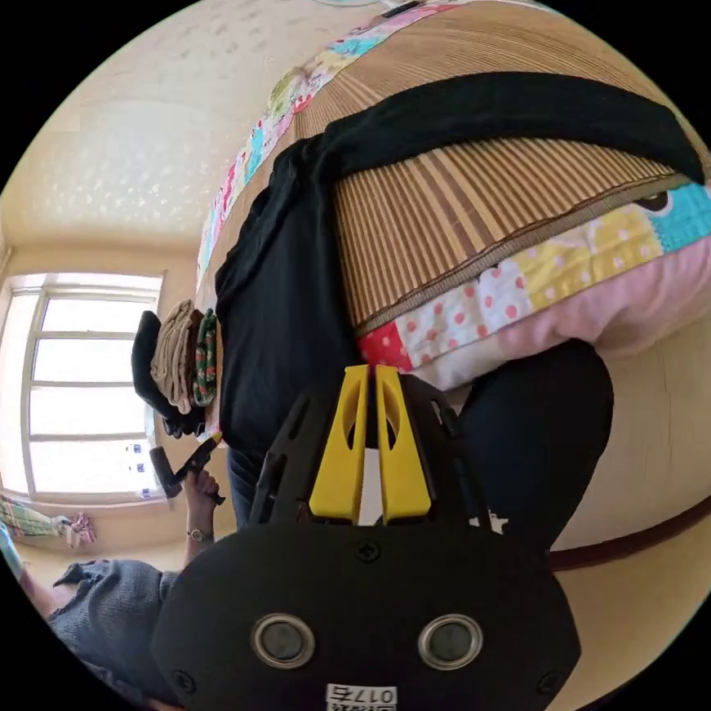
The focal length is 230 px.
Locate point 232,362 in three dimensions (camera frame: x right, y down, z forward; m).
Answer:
(-0.296, 0.012, 0.510)

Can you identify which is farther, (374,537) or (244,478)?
(244,478)

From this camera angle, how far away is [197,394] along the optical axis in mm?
710

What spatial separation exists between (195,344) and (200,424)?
441 mm

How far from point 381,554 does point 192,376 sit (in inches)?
35.99

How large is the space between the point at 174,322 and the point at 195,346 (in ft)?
0.476

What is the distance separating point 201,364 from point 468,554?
0.876m

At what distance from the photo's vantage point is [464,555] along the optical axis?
37 millimetres

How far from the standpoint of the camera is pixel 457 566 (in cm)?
3.5

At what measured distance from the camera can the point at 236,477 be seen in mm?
569

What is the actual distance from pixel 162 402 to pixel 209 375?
0.247 m

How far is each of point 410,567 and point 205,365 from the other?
0.864 meters

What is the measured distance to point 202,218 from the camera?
148.7 cm

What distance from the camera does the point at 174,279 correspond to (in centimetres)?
166.1

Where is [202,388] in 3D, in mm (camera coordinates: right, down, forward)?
(-534, 107, 699)

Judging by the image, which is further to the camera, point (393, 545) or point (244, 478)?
point (244, 478)

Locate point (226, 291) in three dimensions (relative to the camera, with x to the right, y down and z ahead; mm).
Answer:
(-346, -177, 556)

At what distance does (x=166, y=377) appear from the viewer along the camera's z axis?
2.174 feet

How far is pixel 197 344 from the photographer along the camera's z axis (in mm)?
719

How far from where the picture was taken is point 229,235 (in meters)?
0.780
